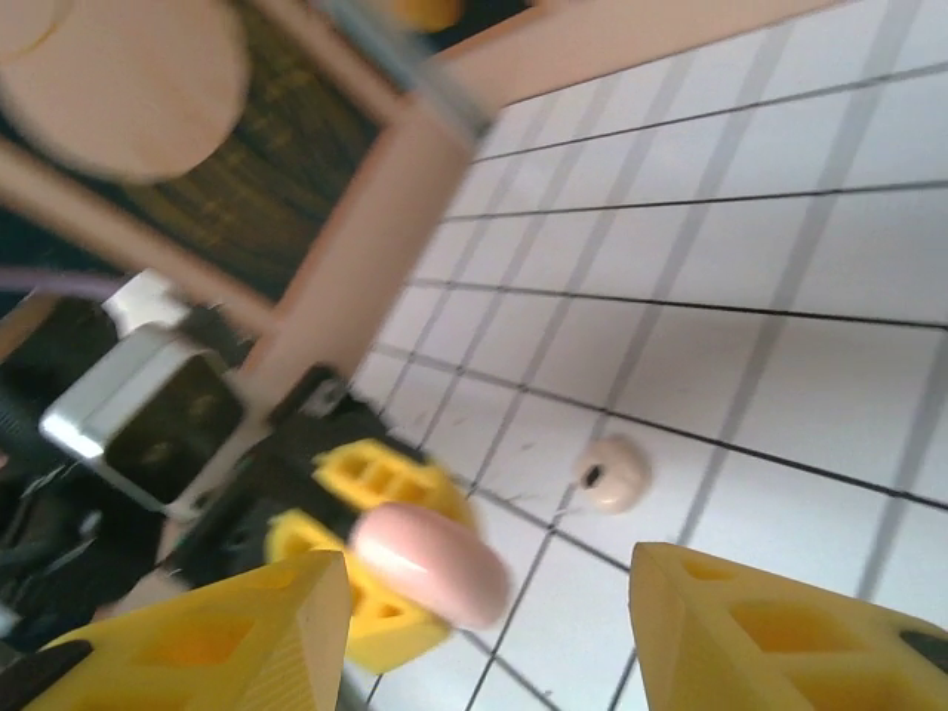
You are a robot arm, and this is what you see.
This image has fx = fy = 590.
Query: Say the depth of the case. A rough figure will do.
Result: Depth: 15 cm.
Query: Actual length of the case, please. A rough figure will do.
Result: Best guess, 5 cm.
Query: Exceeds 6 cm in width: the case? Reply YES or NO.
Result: NO
